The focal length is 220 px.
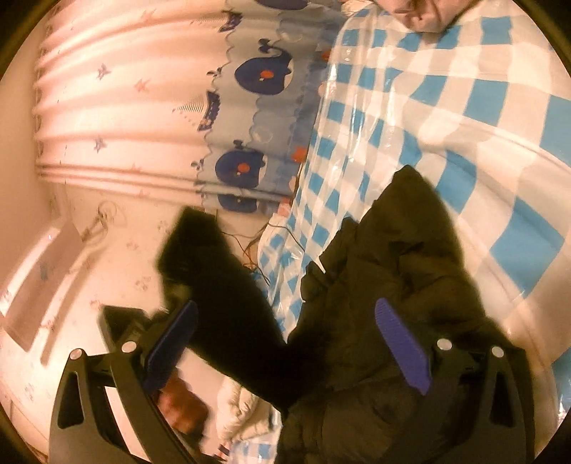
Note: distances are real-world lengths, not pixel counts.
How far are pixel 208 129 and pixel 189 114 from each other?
12.0cm

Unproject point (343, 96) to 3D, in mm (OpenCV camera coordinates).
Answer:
(138, -349, 441)

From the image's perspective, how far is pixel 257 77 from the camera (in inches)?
27.49

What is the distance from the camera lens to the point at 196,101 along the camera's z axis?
74.2 centimetres

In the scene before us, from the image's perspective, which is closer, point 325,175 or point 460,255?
point 460,255

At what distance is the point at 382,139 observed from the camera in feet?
1.07

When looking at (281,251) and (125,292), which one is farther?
(125,292)

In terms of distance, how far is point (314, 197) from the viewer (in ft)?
2.05

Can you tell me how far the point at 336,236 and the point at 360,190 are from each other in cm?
10.3

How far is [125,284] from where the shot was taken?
1.05 meters

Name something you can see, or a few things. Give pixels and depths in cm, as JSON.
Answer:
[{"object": "checked bed cover", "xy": [410, 118], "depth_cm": 24.2}]

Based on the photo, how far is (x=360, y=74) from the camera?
0.37 meters

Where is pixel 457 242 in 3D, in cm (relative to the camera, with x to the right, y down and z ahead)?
(15.8, 0.3, 15.8)

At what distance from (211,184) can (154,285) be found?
2.315 feet

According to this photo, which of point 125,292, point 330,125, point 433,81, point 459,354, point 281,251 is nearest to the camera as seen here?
point 459,354

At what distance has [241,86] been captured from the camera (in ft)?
2.36

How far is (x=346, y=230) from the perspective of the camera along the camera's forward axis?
1.329 feet

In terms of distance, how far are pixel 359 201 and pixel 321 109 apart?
341mm
